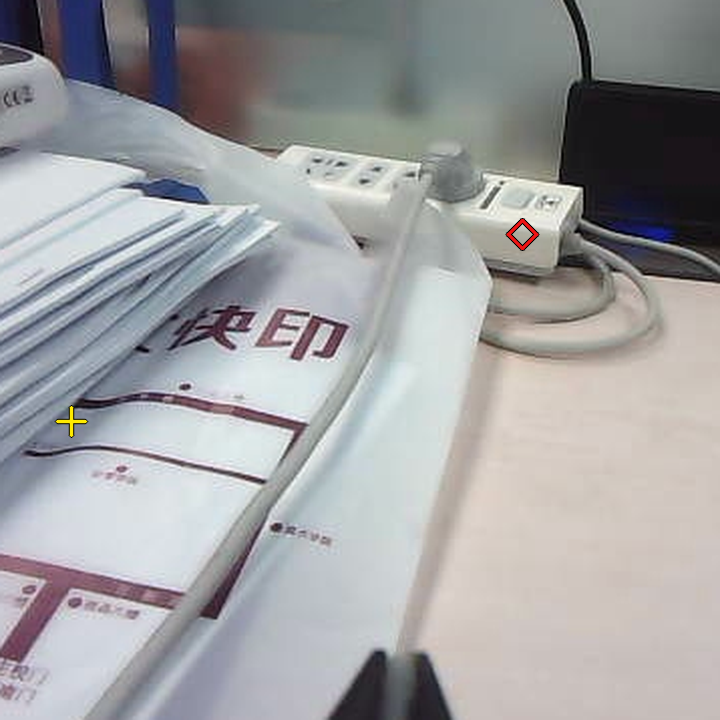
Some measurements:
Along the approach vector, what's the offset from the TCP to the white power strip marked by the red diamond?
Around 0.40m.
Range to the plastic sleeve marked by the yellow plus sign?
Around 0.34m.
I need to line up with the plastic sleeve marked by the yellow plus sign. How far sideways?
Left 0.15m.
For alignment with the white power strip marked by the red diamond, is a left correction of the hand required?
No.
